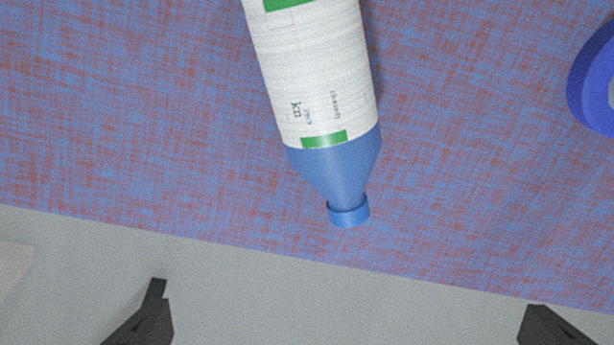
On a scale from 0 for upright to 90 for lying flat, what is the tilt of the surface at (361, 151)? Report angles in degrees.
64°

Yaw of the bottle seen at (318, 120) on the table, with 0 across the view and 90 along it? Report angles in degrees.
76°

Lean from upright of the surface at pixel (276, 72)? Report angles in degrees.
45°

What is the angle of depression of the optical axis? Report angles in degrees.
63°

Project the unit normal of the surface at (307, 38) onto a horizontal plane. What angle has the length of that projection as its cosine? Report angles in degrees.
86°

